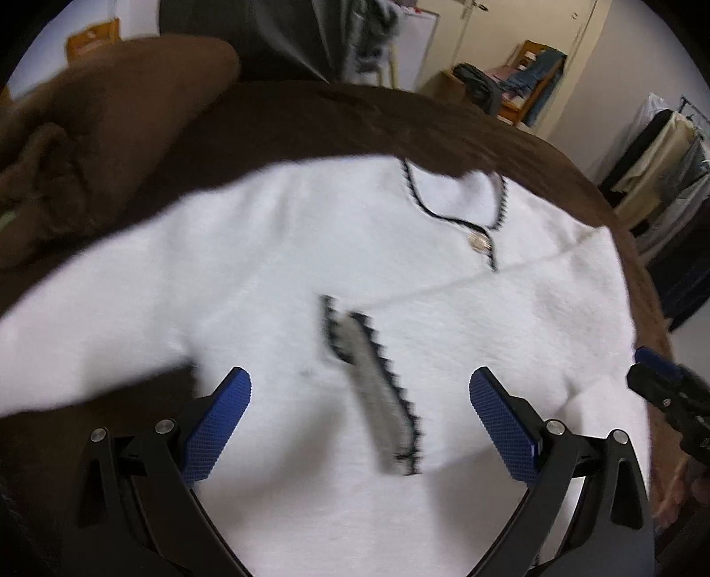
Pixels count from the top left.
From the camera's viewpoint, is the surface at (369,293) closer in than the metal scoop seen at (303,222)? I don't see a metal scoop.
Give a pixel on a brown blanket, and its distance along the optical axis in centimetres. (284,120), 32.4 cm
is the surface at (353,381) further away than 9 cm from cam yes
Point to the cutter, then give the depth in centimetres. I don't see the cutter anywhere in the frame.
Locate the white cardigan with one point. (275,249)
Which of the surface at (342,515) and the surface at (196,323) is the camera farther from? The surface at (196,323) is more distant.
